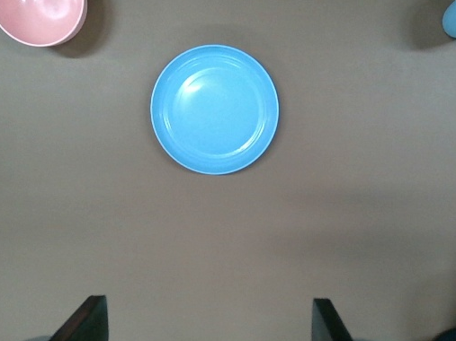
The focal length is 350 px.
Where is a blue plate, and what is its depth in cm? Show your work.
Pixel: (214, 109)
Opposite edges: (214, 45), (214, 173)
Size in pixels = 173 - 45 = 128 px
Physical size ≈ 20.1 cm
Distance from the camera = focal length * physical size / size in pixels = 350 * 20.1 / 128 = 55.0 cm
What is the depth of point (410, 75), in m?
0.556
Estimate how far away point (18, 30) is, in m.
0.504
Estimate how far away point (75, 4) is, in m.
0.515
